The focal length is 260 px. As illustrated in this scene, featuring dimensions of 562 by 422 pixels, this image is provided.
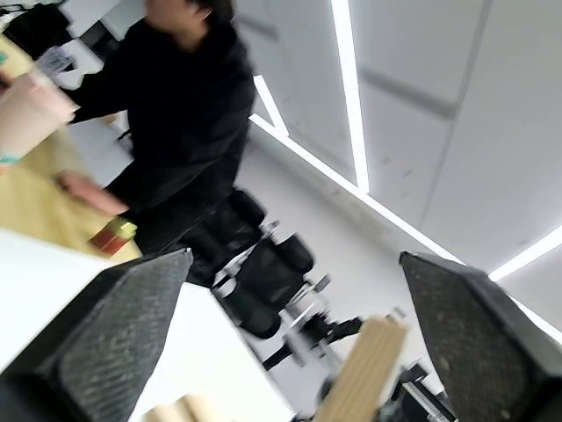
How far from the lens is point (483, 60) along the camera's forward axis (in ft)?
4.990

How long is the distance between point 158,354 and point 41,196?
26.25 inches

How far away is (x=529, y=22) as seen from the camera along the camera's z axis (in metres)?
1.228

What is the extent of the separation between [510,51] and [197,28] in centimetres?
163.6

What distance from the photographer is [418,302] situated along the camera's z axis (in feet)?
0.260

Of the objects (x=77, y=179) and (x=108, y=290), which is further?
(x=77, y=179)

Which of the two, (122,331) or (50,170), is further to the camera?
(50,170)

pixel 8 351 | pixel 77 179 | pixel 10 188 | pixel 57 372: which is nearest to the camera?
pixel 57 372

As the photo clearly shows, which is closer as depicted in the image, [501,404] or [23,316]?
[501,404]

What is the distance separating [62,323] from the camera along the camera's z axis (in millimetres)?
47

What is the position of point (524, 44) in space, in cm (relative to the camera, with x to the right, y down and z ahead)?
(119.4, -94.4, 131.5)

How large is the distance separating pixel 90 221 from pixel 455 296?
2.426 feet

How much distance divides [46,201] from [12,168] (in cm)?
9.3

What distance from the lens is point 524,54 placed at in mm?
1347

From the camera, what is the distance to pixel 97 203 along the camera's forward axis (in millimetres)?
690

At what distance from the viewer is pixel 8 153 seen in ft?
1.455

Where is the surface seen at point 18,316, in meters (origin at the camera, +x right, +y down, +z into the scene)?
(-0.300, 0.095, 0.292)

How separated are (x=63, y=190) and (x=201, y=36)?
518 mm

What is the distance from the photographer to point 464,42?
5.017 feet

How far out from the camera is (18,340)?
0.270 meters

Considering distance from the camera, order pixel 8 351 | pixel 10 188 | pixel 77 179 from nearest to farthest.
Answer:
pixel 8 351 < pixel 10 188 < pixel 77 179

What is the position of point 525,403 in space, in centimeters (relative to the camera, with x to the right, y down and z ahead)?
(4.2, 3.1, 4.6)

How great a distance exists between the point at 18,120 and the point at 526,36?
1.991m
